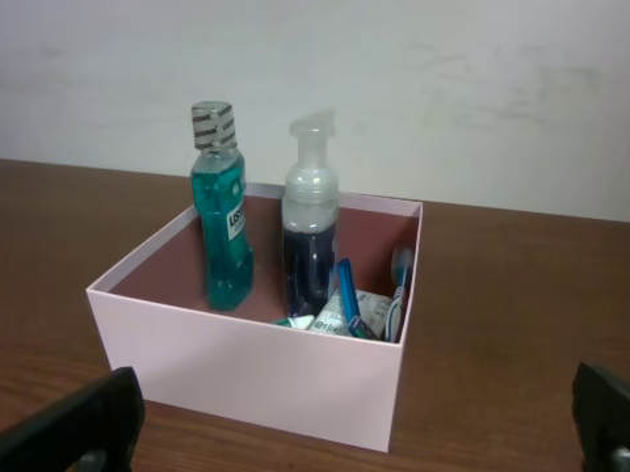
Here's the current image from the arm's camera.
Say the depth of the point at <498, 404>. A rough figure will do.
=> Around 0.30 metres.
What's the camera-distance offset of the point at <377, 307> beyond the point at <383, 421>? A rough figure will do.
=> Around 0.10 metres.
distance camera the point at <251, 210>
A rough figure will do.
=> Around 0.43 metres.
